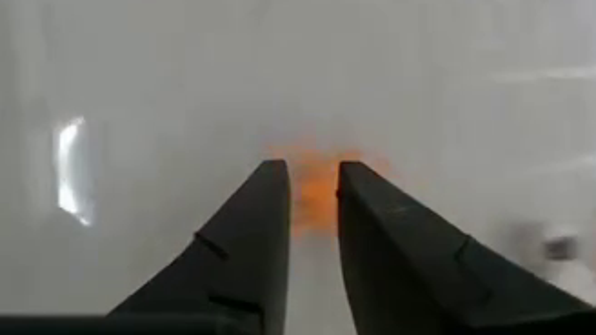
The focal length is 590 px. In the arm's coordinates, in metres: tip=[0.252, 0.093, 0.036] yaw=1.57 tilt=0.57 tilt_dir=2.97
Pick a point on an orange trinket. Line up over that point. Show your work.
Orange trinket: pixel (315, 203)
Where the gripper would land: (291, 202)
Gap right in the image ≈ 0.006 m
Gap up in the image ≈ 0.000 m
Image right, in the arm's axes = (cos(yaw), sin(yaw)) = (cos(1.57), sin(1.57)) = (0.001, 1.000)
Image up, in the arm's axes = (-sin(yaw), cos(yaw)) = (-1.000, 0.001)
Move = gap right * image right + gap up * image up = 0.006 * (0.001, 1.000) + 0.000 * (-1.000, 0.001) = (0.000, 0.006) m
Goal = tip + move = (0.252, 0.093) + (0.000, 0.006) = (0.252, 0.099) m
Distance to move = sqrt(0.000^2 + 0.006^2) = 0.006 m
Lined up before moving (within 0.02 m)? 0.006 < 0.02, so yes
